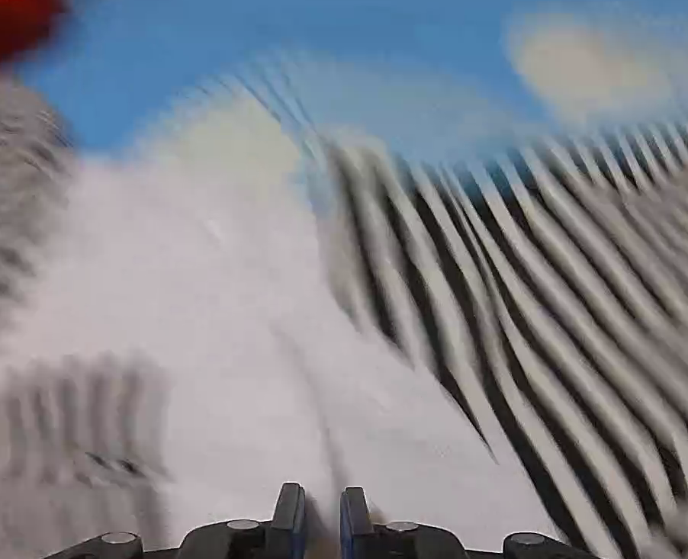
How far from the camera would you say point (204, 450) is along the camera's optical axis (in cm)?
17.6

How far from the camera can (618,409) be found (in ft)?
0.633

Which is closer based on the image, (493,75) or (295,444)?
(295,444)

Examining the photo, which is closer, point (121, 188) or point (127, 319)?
point (127, 319)

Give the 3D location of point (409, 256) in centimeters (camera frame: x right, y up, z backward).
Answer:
(2.9, 1.1, -25.6)

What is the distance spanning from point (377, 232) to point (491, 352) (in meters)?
0.084

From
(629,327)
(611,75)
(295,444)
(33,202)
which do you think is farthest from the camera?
(611,75)

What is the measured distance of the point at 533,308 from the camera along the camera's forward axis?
0.755 ft

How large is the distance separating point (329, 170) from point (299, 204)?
0.033 metres

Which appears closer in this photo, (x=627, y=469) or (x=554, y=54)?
(x=627, y=469)

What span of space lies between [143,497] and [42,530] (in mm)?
51

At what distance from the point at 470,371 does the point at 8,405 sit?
0.198m

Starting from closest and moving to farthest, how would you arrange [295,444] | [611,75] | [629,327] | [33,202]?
[295,444] → [629,327] → [33,202] → [611,75]

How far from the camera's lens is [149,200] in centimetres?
30.4

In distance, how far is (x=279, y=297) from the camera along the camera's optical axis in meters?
0.238

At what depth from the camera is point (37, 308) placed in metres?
0.255

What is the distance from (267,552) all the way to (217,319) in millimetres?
149

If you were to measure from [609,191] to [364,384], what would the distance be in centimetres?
18.4

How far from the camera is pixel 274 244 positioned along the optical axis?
0.873 feet

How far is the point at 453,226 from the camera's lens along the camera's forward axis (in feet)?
0.882

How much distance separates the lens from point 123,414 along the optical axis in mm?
206

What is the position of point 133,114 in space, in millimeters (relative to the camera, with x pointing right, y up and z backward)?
(-155, 128, -397)

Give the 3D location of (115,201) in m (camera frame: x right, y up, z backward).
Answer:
(-0.126, 0.047, -0.301)
